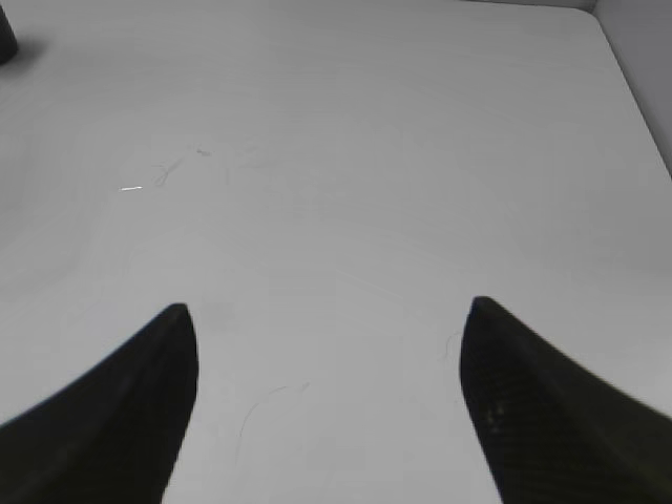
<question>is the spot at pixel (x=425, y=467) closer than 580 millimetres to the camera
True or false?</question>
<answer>True</answer>
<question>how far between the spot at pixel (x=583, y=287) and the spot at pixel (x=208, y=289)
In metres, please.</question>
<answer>They're about 0.266 metres apart.</answer>
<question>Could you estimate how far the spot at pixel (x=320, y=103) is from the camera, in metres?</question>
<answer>Close to 0.488 metres.</answer>
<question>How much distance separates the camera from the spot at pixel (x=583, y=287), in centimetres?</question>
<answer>It's 37.2 centimetres away.</answer>
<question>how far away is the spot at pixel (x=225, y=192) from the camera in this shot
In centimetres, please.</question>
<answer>Maybe 41.4 centimetres.</answer>
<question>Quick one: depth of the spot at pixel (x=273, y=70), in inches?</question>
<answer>That's 20.3 inches.</answer>
